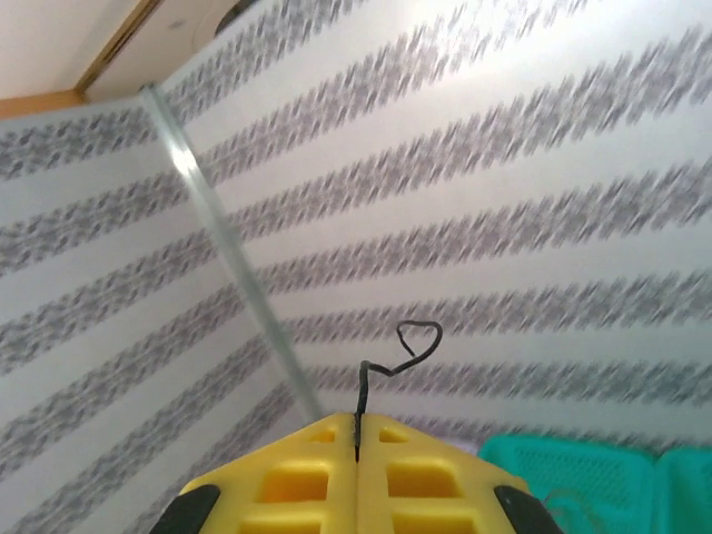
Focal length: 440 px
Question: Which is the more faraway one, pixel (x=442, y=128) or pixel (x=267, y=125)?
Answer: pixel (x=267, y=125)

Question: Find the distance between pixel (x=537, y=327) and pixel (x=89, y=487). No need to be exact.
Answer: around 78cm

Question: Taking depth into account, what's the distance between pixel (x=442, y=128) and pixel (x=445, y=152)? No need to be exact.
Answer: around 3cm

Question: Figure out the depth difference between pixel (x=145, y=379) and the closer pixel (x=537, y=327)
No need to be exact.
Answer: around 14cm

